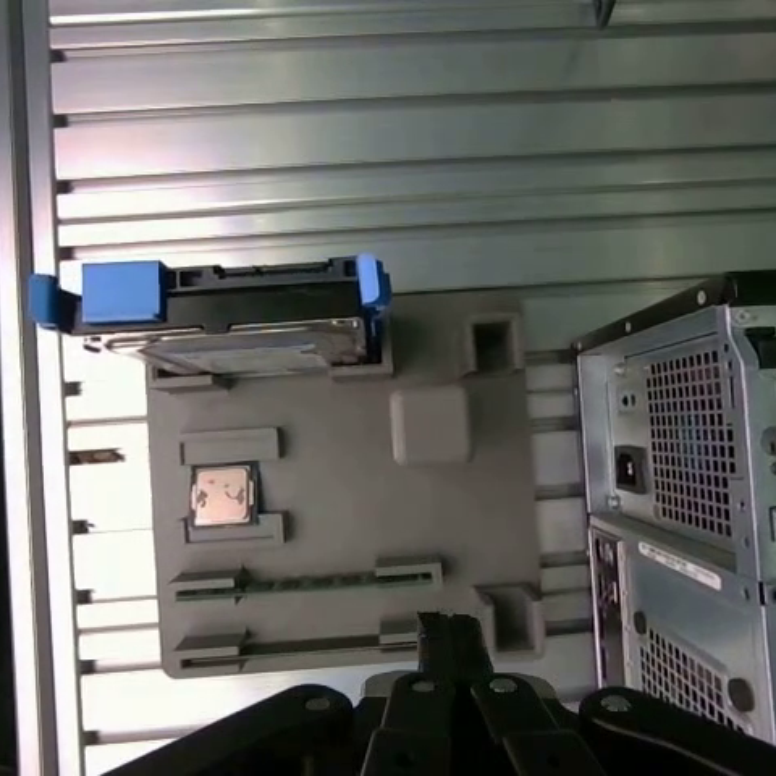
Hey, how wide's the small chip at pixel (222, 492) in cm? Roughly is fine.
~4 centimetres.
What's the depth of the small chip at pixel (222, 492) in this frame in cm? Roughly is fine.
~35 centimetres.
